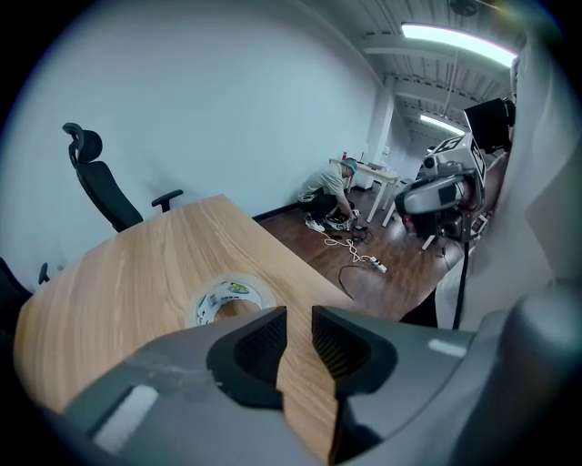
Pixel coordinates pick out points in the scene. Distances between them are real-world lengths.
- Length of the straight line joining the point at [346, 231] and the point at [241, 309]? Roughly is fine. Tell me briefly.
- The distance is about 1.5m.
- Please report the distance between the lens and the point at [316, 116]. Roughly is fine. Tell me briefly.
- It's about 1.3m away.
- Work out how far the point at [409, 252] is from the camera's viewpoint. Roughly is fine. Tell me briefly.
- It's about 1.4m away.
